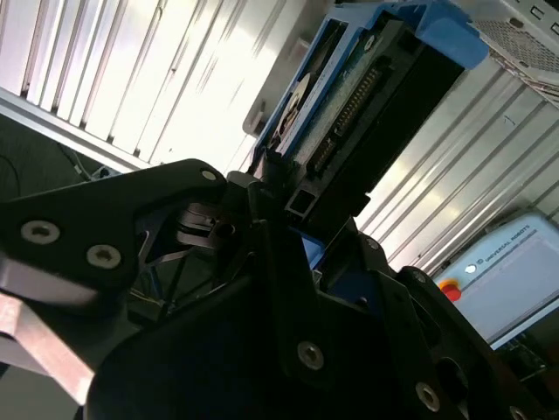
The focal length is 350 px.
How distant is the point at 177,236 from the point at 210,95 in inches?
15.47

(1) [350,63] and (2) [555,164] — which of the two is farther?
(2) [555,164]

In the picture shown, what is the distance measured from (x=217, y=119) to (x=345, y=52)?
1.213 feet

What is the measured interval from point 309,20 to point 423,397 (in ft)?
1.405

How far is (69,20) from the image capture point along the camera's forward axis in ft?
1.367

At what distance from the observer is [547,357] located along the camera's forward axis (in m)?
1.859

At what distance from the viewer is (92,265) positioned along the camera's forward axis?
0.065 m

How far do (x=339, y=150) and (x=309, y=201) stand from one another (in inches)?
0.77

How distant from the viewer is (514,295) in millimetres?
587

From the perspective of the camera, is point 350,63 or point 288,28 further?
point 288,28

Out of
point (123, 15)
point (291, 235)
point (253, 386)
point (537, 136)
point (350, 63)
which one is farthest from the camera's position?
point (537, 136)

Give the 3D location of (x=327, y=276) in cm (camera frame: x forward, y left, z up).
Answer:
(13.0, -1.8, -2.5)

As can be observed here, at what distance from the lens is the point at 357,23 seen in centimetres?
12.8

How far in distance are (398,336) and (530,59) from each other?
0.378 m

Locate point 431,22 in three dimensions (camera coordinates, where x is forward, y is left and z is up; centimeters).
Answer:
(8.8, -4.0, 4.8)

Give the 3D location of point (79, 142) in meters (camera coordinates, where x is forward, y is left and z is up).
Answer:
(0.493, 0.285, 0.095)

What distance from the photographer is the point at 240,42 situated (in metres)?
0.426

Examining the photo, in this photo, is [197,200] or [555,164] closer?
[197,200]

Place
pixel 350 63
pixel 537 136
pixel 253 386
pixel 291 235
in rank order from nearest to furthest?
1. pixel 253 386
2. pixel 291 235
3. pixel 350 63
4. pixel 537 136

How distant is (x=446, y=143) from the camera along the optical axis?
0.489 m

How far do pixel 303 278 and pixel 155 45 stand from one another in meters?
0.439

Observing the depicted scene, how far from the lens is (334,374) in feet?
0.209

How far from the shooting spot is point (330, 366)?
2.56 inches
